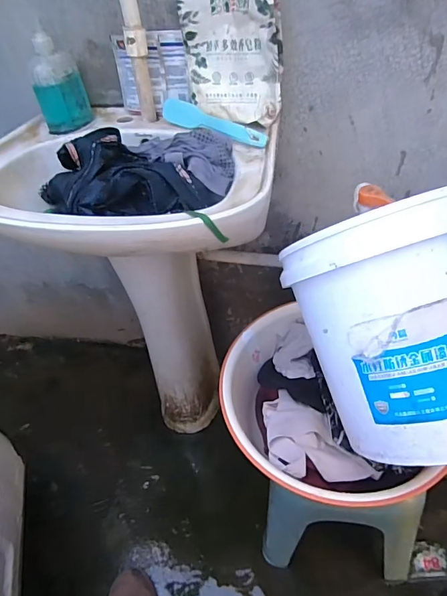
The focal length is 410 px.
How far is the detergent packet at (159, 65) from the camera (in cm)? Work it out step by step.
Opposite edges: (158, 30), (158, 116)
Actual size across the line of sight ~ 14.9 cm
Size in the image = 116 - 30 = 86 px
Distance from the camera = focal length * actual size / size in the image = 410 * 14.9 / 86 = 71.0 cm
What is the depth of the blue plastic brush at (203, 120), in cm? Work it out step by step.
Opposite edges: (162, 108), (267, 141)
Actual size across the line of sight ~ 17.6 cm
Size in the image = sqrt((267 - 162)**2 + (141 - 108)**2) = 110 px
Distance from the camera = focal length * actual size / size in the image = 410 * 17.6 / 110 = 65.6 cm
